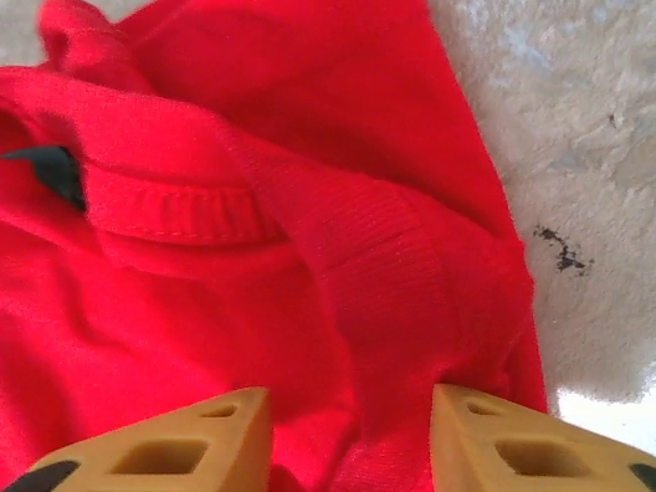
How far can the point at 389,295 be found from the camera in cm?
8.1

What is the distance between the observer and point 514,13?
0.077m

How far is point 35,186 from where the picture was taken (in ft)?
0.351

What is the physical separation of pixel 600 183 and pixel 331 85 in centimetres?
5.0

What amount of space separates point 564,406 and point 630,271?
0.032 metres

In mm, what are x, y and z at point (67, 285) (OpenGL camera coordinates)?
(-57, -9, -110)

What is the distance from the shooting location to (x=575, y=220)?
8.3cm

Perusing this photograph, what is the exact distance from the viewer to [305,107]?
0.092m

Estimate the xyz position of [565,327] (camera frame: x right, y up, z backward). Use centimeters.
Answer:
(4.5, -1.5, -9.0)

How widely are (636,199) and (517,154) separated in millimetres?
20

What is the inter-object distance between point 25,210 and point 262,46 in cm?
6.1

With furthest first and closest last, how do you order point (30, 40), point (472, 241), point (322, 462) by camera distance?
point (30, 40)
point (322, 462)
point (472, 241)

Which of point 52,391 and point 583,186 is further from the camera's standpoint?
point 52,391

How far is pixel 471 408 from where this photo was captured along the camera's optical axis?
0.081m

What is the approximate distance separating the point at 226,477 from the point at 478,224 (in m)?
0.056

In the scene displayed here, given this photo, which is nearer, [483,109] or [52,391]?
[483,109]

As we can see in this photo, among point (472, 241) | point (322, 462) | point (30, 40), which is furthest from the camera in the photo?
point (30, 40)

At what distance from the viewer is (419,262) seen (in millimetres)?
79

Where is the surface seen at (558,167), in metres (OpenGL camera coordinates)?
(0.039, 0.013, -0.081)

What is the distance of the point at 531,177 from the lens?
8.4 cm

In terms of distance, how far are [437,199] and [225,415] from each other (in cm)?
5.1

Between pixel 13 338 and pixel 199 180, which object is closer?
pixel 199 180

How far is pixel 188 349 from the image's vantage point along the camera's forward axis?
0.347ft
